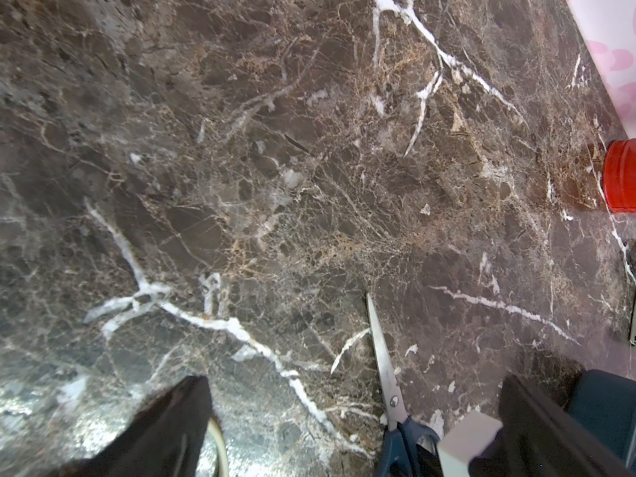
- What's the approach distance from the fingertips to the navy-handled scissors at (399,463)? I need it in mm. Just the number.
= 65
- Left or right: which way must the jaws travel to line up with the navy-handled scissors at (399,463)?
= right
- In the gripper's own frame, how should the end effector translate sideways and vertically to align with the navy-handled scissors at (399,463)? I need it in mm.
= right by 33 and down by 164
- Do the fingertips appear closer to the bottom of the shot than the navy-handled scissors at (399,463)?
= no
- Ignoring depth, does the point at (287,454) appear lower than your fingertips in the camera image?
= yes
